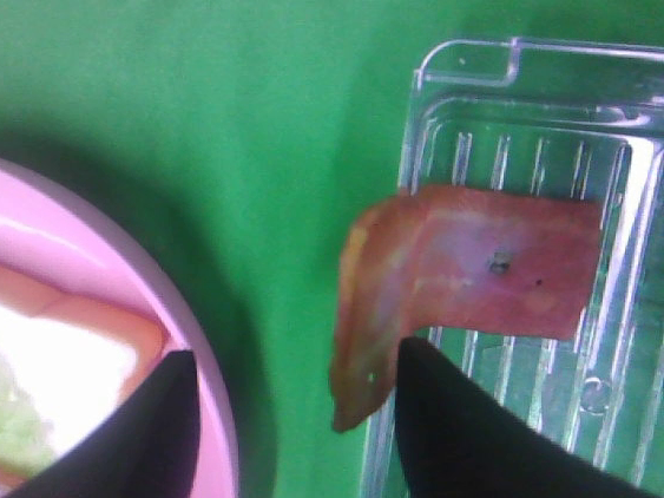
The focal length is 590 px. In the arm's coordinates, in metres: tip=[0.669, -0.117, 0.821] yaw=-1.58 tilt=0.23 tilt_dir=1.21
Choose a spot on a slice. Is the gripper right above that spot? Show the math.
Slice: at (445, 255)
Where the gripper would land: (330, 265)
Offset right in the image ≈ 0.035 m
Offset up in the image ≈ 0.009 m
Image right, in the arm's axes = (cos(yaw), sin(yaw)) = (cos(-1.58), sin(-1.58)) = (-0.009, -1.000)
Image up, in the arm's axes = (-sin(yaw), cos(yaw)) = (1.000, -0.009)
Move = offset right × image right + offset up × image up = 0.035 × (-0.009, -1.000) + 0.009 × (1.000, -0.009) = (0.009, -0.035) m
Target = tip + move = (0.669, -0.117) + (0.009, -0.035) = (0.678, -0.152) m
Distance to move = √(0.009² + (-0.035)²) = 0.036 m
Lined up (within 0.02 m)? 0.036 ≥ 0.02, so no
